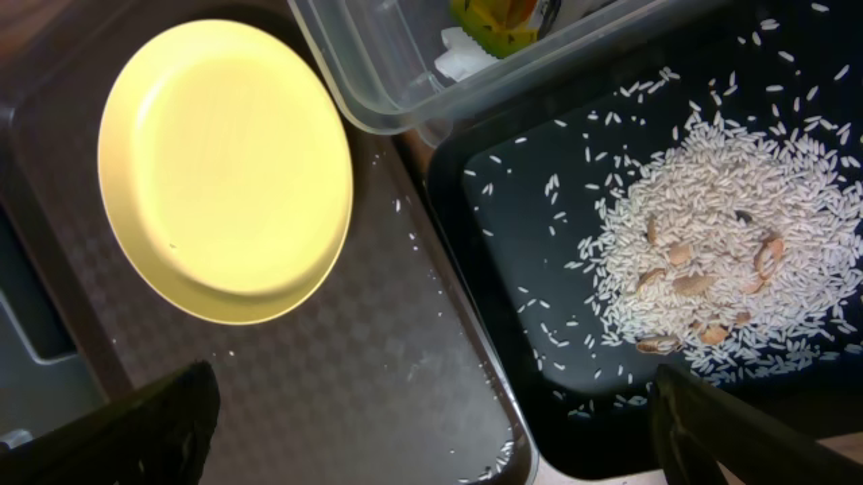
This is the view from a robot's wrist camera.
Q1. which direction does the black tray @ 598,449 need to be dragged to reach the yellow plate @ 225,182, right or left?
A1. left

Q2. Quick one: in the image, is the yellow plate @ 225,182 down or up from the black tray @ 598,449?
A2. up

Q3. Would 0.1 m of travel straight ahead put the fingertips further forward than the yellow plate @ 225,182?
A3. No.

